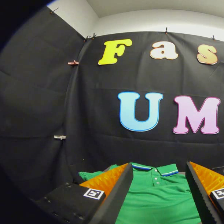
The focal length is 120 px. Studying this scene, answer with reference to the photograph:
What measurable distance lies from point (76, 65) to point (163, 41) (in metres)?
0.82

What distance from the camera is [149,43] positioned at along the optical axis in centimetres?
84.0

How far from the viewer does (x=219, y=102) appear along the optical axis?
60.9 cm

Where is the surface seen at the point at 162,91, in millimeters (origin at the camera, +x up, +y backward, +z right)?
(172, -774, 345)

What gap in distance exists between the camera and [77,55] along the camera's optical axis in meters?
1.06

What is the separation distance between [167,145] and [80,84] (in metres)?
0.90

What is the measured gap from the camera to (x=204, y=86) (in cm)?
66.3

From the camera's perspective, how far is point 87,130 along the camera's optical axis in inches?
37.25

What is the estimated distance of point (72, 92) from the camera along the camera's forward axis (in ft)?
3.32

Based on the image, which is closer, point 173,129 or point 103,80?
point 173,129

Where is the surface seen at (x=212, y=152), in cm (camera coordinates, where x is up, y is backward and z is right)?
(-36.1, -60.0, 70.1)

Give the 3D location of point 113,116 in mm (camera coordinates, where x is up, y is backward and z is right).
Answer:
(-42, -876, 12)

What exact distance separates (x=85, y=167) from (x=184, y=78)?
3.810ft

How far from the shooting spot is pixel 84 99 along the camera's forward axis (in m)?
0.98

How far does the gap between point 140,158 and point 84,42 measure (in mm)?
1377

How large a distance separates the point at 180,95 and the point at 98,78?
655 mm

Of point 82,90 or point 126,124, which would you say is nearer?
point 126,124

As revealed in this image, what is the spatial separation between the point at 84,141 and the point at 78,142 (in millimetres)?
65

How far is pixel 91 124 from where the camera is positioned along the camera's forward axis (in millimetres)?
938

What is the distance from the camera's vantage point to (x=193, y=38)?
0.70m

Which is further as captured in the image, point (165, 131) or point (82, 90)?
point (82, 90)
